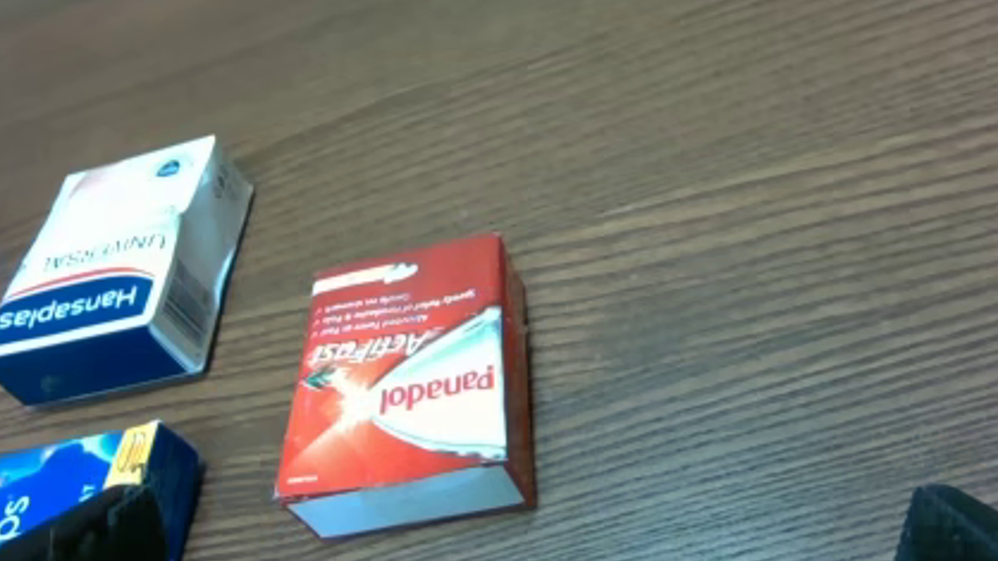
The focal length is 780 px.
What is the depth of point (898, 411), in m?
0.222
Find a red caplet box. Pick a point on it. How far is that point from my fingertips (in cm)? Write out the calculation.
Where the fingertips would meet: pixel (519, 529), depth ≈ 9.5 cm
Red caplet box: pixel (409, 440), depth ≈ 21.9 cm
Forward = object depth − fingertip depth = 21.9 − 9.5 = 12.4 cm
Right of the fingertips ≈ -3.1 cm
Down from the fingertips ≈ 2.0 cm
Distance = √(forward² + right² + down²) = √(12.4² + (-3.1)² + 2.0²) = 12.9 cm
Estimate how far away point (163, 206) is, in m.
0.313
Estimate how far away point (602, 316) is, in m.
0.271
